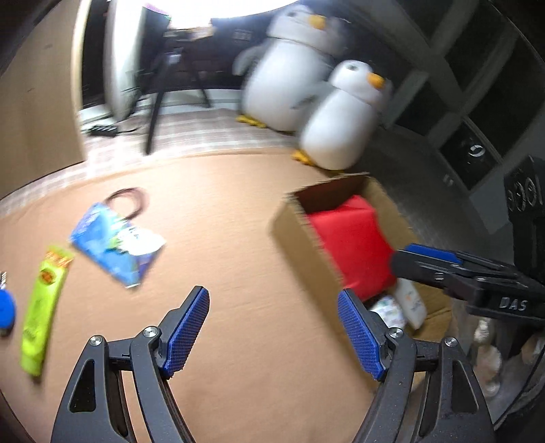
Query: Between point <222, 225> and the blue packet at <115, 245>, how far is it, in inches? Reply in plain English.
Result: Point <222, 225> lies at a distance from the blue packet at <115, 245> of about 5 inches.
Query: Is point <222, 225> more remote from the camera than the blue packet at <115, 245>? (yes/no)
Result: Yes.
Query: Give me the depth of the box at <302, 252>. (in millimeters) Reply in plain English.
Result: The box at <302, 252> is at a depth of 208 millimeters.
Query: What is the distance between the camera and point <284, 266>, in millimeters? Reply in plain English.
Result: The z-distance from the camera to point <284, 266> is 236 millimeters.
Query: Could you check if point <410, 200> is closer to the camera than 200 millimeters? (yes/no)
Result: No.
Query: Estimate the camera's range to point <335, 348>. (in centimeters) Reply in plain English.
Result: Point <335, 348> is at a depth of 20 centimeters.
